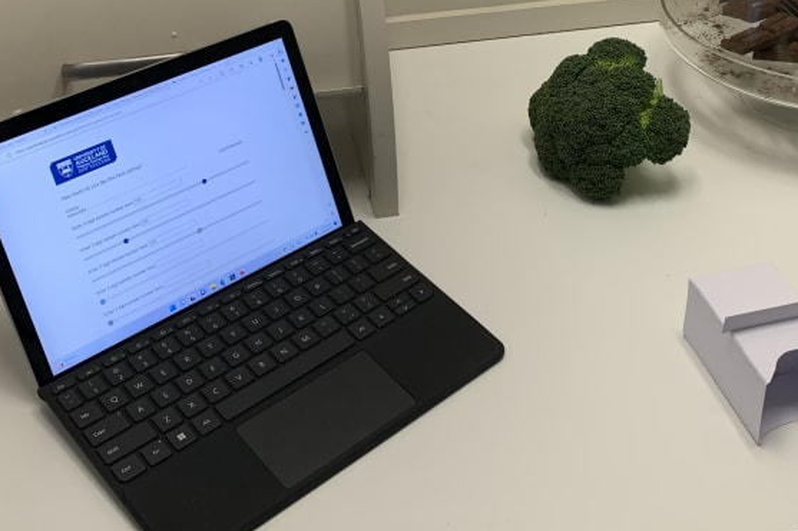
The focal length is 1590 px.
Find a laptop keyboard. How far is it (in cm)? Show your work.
Location: (234, 349)
Opposite edges: (80, 434), (406, 262)
Span in the image = √((406 - 80)² + (434 - 262)²) = 369 px
True span ≈ 21.6 cm
Depth = focal length · true span / span in the image = 1590 · 21.6 / 369 = 93.1 cm
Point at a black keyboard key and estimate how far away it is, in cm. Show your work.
Location: (281, 375)
Opposite edges: (218, 411), (351, 335)
Span in the image = √((351 - 218)² + (411 - 335)²) = 153 px
True span ≈ 8.8 cm
Depth = focal length · true span / span in the image = 1590 · 8.8 / 153 = 91.5 cm
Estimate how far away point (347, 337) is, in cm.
95.6
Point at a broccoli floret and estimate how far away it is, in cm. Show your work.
Location: (603, 119)
Opposite edges: (542, 166), (658, 80)
Span in the image = √((658 - 542)² + (166 - 80)²) = 144 px
True span ≈ 9.8 cm
Depth = focal length · true span / span in the image = 1590 · 9.8 / 144 = 108.2 cm
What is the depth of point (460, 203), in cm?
109.4
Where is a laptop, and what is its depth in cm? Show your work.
Location: (205, 288)
Opposite edges: (65, 99), (335, 473)
Span in the image = √((335 - 65)² + (473 - 99)²) = 461 px
True span ≈ 27.1 cm
Depth = focal length · true span / span in the image = 1590 · 27.1 / 461 = 93.5 cm
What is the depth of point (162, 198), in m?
0.952
